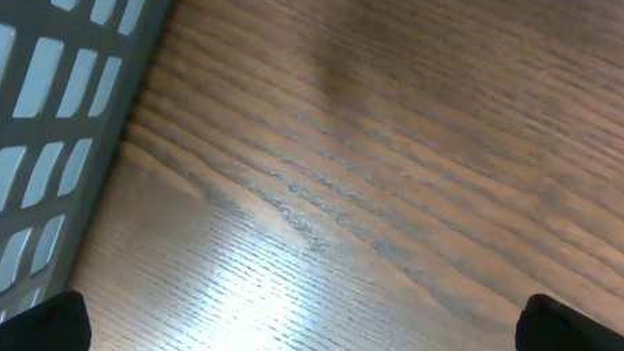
**Is the camera more than 48 cm away from the point at (182,302)?
Options: Yes | No**
No

**Camera-to-point at (256,182) range?
Options: 47.4 cm | 23.0 cm**
23.0 cm

**What is the Euclidean distance between the point at (313,138) and the point at (362,32)?
Options: 1.7 cm | 5.8 cm | 2.5 cm | 3.8 cm**
5.8 cm

**distance from the point at (131,220) to the point at (182,302)?
Options: 5.2 cm | 3.1 cm | 1.8 cm**
5.2 cm

**What is the distance between the camera and the point at (313,138)?
Options: 12.4 cm | 40.7 cm | 22.5 cm**
22.5 cm

**What's the z-distance of the point at (137,130) from the camera?
Options: 11.7 cm | 23.5 cm | 5.9 cm | 2.9 cm**
23.5 cm

**How far apart, point to point, are the point at (256,182) and the point at (137,130)?
Options: 14.3 cm | 28.8 cm | 58.2 cm | 7.1 cm**
7.1 cm

**In this picture, how far from the camera is the point at (131,220)?
Options: 24.0 cm | 12.9 cm**
24.0 cm

